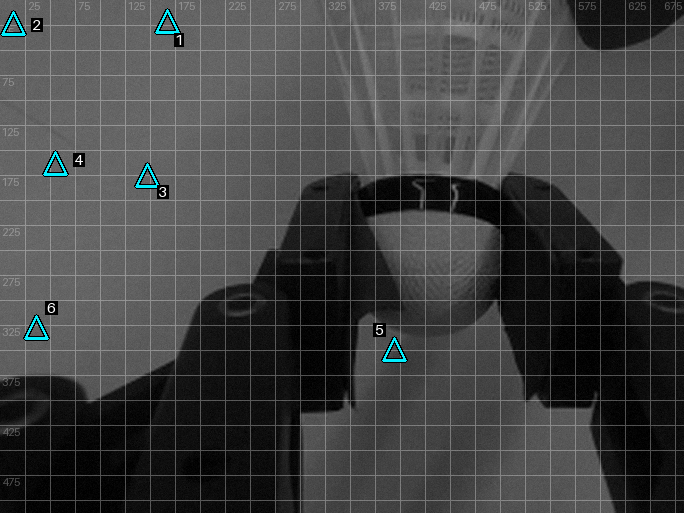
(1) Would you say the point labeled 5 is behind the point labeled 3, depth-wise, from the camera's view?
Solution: No.
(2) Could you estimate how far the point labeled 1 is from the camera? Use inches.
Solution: Approximately 7.1 inches.
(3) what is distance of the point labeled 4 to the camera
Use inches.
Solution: Approximately 6.3 inches.
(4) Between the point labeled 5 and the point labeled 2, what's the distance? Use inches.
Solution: Approximately 6.3 inches.
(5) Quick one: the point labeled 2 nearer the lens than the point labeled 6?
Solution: No.
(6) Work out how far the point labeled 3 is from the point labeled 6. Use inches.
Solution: Approximately 1.9 inches.
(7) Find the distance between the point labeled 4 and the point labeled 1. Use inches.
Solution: Approximately 2.3 inches.
